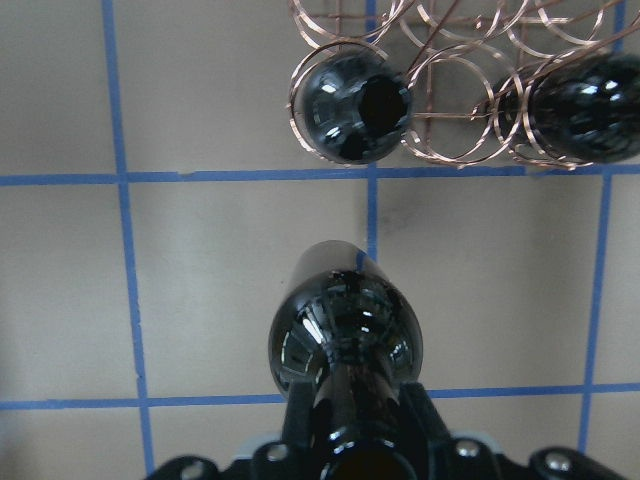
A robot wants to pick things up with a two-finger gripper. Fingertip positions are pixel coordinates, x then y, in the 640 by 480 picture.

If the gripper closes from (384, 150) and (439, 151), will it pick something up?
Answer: No

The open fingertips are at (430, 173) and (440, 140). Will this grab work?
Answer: Yes

